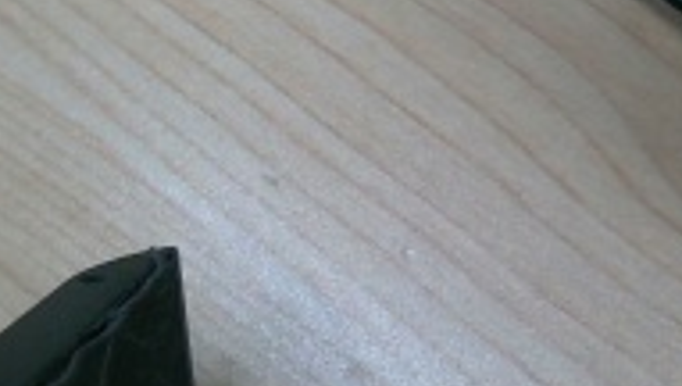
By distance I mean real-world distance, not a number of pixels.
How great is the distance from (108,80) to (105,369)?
2.81 inches

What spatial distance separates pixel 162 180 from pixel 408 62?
42 mm

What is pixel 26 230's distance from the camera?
0.393 ft

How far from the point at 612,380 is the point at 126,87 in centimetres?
8.8

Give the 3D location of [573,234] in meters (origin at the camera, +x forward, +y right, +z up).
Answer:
(0.107, 0.033, -0.006)

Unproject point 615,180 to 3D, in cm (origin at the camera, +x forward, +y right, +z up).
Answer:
(11.0, 4.1, 0.2)

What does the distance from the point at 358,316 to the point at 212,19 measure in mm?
61

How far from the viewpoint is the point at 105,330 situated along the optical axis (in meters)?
0.073

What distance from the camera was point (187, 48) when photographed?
0.134m

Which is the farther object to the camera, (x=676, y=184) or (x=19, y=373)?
(x=676, y=184)

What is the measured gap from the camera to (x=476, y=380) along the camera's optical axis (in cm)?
9.8

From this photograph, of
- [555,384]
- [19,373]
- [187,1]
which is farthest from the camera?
[187,1]

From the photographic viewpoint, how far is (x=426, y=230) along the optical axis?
11.0 centimetres

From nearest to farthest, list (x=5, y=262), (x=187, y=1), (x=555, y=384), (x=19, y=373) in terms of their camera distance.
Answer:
(x=19, y=373) < (x=555, y=384) < (x=5, y=262) < (x=187, y=1)

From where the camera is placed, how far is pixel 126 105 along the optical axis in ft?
0.425

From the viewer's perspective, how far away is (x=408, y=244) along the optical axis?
11.0 centimetres

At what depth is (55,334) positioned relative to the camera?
7.1cm

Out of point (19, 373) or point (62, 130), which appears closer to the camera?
point (19, 373)

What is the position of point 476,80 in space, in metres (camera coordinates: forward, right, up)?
(0.123, 0.022, 0.018)

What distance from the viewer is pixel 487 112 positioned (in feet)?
0.392

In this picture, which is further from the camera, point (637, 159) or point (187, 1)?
point (187, 1)

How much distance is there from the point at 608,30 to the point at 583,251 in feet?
0.137
